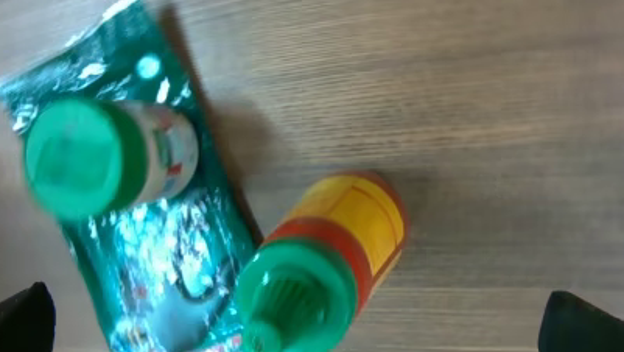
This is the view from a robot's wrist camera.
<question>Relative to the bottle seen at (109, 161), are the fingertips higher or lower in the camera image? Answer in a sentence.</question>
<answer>The fingertips are lower in the camera image.</answer>
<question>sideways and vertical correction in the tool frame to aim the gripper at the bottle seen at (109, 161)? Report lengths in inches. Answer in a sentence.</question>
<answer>It's 3.8 inches left and 2.0 inches down in the gripper's frame.</answer>
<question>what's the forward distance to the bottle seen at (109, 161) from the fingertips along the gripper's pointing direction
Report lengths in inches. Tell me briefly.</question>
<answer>6.1 inches.</answer>
